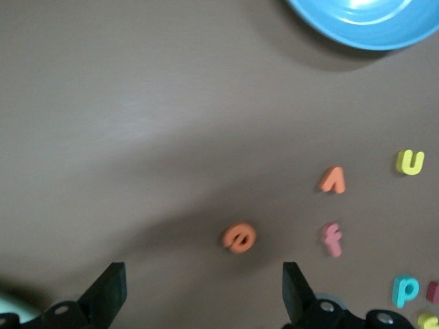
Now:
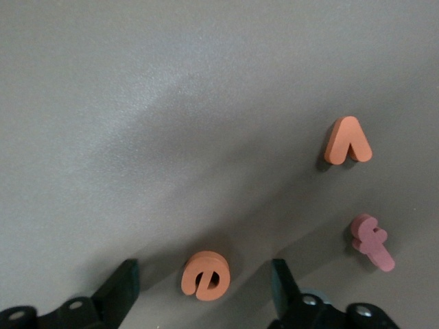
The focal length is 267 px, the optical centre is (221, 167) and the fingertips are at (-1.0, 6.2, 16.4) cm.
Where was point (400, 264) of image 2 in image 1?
[345, 252]
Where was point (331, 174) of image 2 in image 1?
[320, 197]
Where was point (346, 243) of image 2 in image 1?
[317, 237]
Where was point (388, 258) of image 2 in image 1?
[339, 248]
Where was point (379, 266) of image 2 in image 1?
[333, 253]
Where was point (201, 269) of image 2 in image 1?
[240, 232]
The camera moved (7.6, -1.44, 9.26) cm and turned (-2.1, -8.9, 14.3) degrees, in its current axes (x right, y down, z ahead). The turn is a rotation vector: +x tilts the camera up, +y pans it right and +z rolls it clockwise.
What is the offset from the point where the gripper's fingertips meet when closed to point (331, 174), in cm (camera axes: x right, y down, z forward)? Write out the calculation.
Same point in image 1: (320, 197)
Lens distortion: small
With the camera's turn undone = (320, 197) rotated by (2.1, 8.9, -14.3) degrees = (373, 156)
Disparity in x = 373 - 331 = 42 px
Pixels from centre = 373 - 221 = 152 px
Depth = (focal length · move right - pixels from centre · move ahead) / disparity = (267 · 7.6 - 152 · 9.26) / 42 = (2029.2 - 1407.52) / 42 = 621.68 / 42 = 14.8 cm
Right of the camera = (x - centre x) · depth / focal length = (331 - 221) · 14.8 / 267 = 6.1 cm
Down from the camera = (y - centre y) · depth / focal length = (174 - 167) · 14.8 / 267 = 0.4 cm
From the fingertips = (right, down, depth) - fingertips = (6.1, 0.4, 14.8) - (-1.0, 6.2, 16.4) = (7.1, -5.8, -1.6) cm
Between the fingers? no
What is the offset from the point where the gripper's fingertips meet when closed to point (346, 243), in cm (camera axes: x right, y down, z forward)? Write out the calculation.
Same point in image 1: (317, 237)
Lens distortion: small
With the camera's turn undone = (317, 237) rotated by (2.1, 8.9, -14.3) degrees = (380, 199)
Disparity in y = 199 - 243 = -44 px
Pixels from centre = 199 - 167 = 32 px
Depth = (focal length · move down - pixels from centre · move ahead) / disparity = (267 · (-1.44) - 32 · 9.26) / (-44) = (-384.48 - 296.32) / (-44) = -680.8 / (-44) = 15.5 cm
Right of the camera = (x - centre x) · depth / focal length = (346 - 221) · 15.5 / 267 = 7.3 cm
Down from the camera = (y - centre y) · depth / focal length = (243 - 167) · 15.5 / 267 = 4.4 cm
From the fingertips = (right, down, depth) - fingertips = (7.3, 4.4, 15.5) - (-1.0, 6.2, 16.4) = (8.3, -1.8, -0.9) cm
Between the fingers? no
